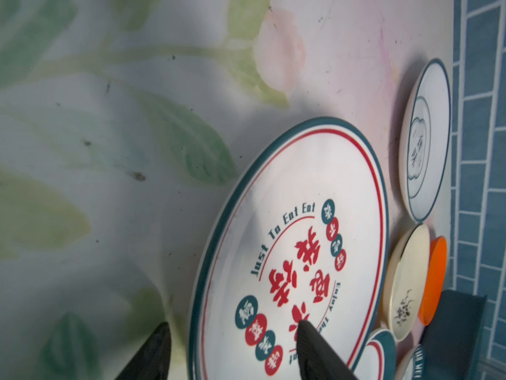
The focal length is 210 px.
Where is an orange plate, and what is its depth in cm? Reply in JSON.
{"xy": [438, 262], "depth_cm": 40.9}
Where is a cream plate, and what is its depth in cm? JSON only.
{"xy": [409, 263], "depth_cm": 31.9}
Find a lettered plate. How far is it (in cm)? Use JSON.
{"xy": [425, 127], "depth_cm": 29.0}
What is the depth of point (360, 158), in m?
0.17
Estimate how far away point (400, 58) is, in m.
0.23
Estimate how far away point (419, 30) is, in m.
0.25
